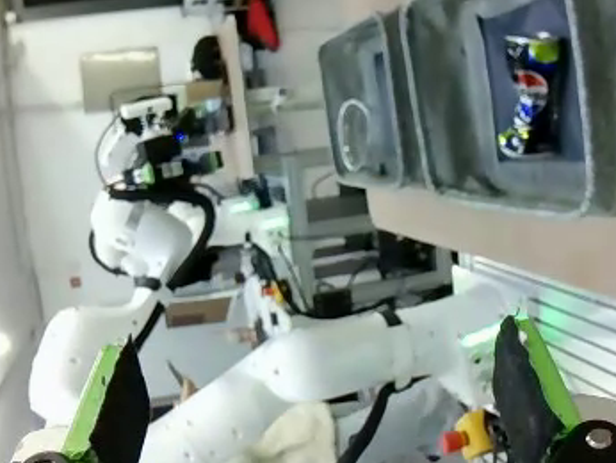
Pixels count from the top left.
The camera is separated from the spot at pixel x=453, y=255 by 101.3 in.
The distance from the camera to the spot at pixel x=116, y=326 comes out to 39.4 in.
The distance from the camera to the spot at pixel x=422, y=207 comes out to 36.7 in.
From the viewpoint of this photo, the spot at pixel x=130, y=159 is 37.3 in away.
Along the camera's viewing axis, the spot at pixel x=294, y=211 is 95.2 in out.
